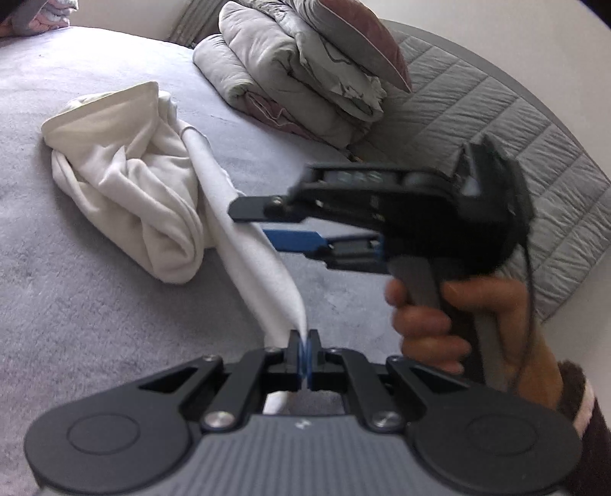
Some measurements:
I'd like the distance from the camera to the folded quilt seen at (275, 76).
Approx. 580 millimetres
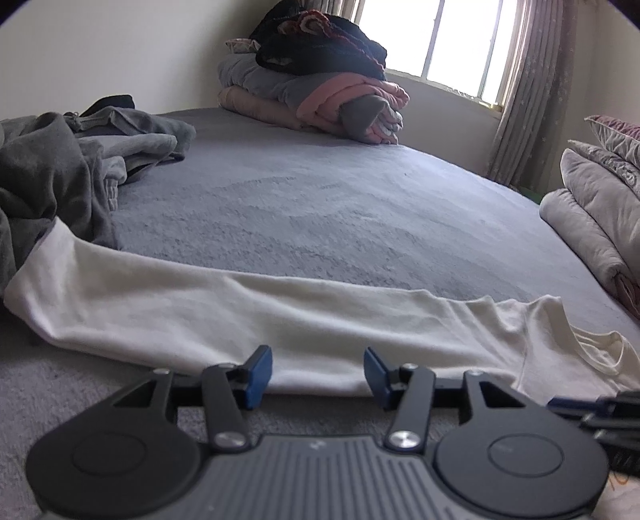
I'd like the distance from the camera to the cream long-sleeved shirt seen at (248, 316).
Approx. 190 millimetres
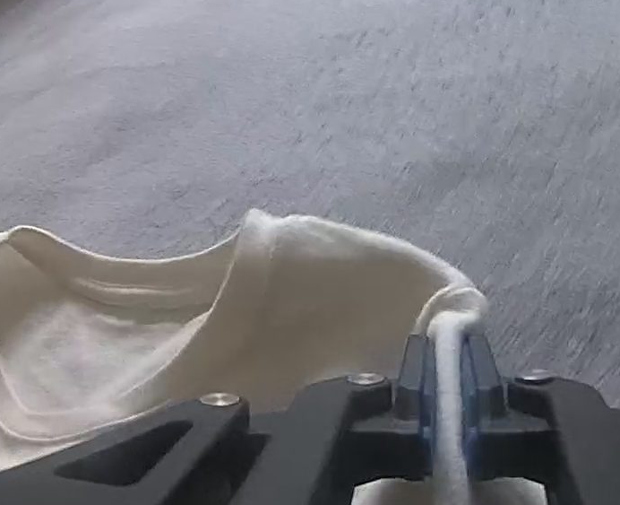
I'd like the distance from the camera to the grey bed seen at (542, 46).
Approx. 270 millimetres
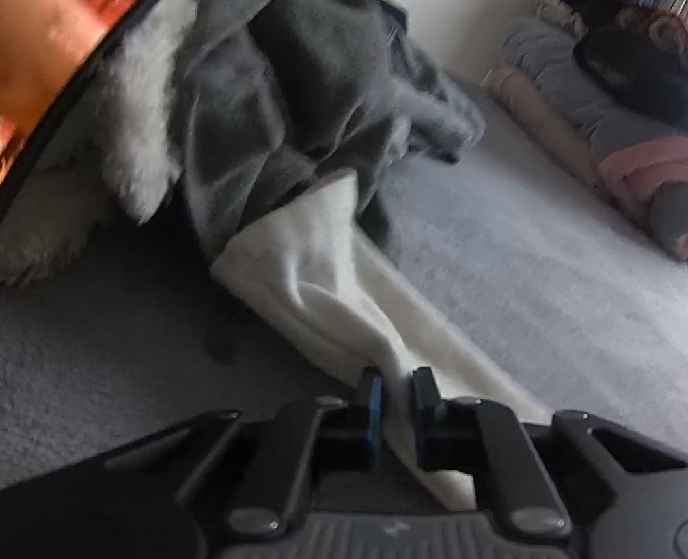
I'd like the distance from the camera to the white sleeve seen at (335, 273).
Approx. 165 millimetres
